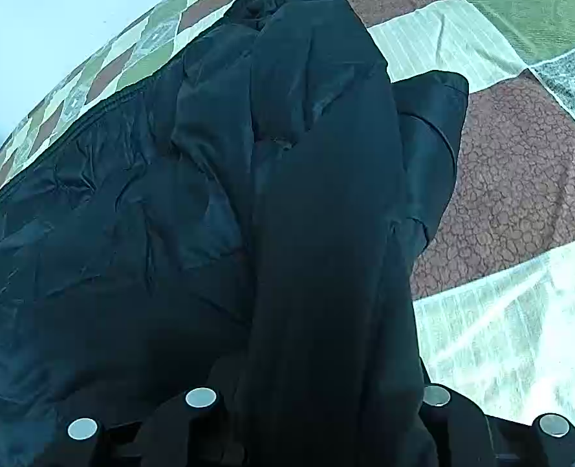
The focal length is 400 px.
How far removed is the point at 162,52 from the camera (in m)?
0.454

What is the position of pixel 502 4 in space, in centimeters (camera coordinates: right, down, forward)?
(13.7, -14.9, 19.8)

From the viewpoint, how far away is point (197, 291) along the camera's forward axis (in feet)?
0.518

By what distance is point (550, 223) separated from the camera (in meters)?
0.123

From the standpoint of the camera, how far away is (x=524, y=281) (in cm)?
11.9

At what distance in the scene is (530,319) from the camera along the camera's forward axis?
4.38 inches

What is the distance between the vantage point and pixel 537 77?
159 mm

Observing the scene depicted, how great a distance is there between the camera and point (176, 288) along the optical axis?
0.162 metres

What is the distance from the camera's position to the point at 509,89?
0.537 feet

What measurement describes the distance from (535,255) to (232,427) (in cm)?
11.3

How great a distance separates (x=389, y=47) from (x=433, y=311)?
17.5 cm

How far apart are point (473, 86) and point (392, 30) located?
9.0 centimetres

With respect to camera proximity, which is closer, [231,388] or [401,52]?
[231,388]

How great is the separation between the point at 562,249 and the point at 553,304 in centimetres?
2.1

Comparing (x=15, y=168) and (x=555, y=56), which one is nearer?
(x=555, y=56)

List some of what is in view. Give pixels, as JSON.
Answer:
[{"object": "jacket", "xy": [158, 211]}]

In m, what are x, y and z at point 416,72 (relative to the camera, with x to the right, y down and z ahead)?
(0.072, -0.091, 0.203)

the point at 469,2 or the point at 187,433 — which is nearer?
the point at 187,433
